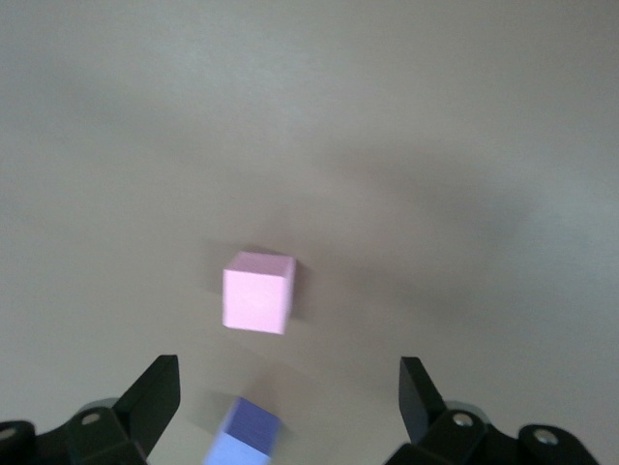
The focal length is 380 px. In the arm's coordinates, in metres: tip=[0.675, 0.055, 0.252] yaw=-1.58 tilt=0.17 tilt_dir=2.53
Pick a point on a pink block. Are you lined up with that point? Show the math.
Pink block: pixel (258, 280)
Where the gripper would land: (326, 239)
Error right in the picture ≈ -0.064 m
Error up in the picture ≈ -0.028 m
Picture right, in the arm's axes = (cos(yaw), sin(yaw)) = (cos(-1.58), sin(-1.58)) = (-0.009, -1.000)
Picture up, in the arm's axes = (-sin(yaw), cos(yaw)) = (1.000, -0.009)
Move = error right · picture right + error up · picture up = -0.064 · (-0.009, -1.000) + (-0.028) · (1.000, -0.009) = (-0.027, 0.064) m
New position = tip + move = (0.675, 0.055) + (-0.027, 0.064) = (0.648, 0.119) m
Length of the move = √((-0.027)² + 0.064²) = 0.069 m
Lined up (within 0.02 m)? 0.069 ≥ 0.02, so no
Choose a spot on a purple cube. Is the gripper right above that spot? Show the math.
Purple cube: pixel (246, 436)
Where the gripper would land: (326, 239)
Error right in the picture ≈ -0.095 m
Error up in the picture ≈ -0.228 m
Picture right, in the arm's axes = (cos(yaw), sin(yaw)) = (cos(-1.58), sin(-1.58)) = (-0.009, -1.000)
Picture up, in the arm's axes = (-sin(yaw), cos(yaw)) = (1.000, -0.009)
Move = error right · picture right + error up · picture up = -0.095 · (-0.009, -1.000) + (-0.228) · (1.000, -0.009) = (-0.227, 0.097) m
New position = tip + move = (0.675, 0.055) + (-0.227, 0.097) = (0.448, 0.152) m
Length of the move = √((-0.227)² + 0.097²) = 0.247 m
Lined up (within 0.02 m)? 0.247 ≥ 0.02, so no
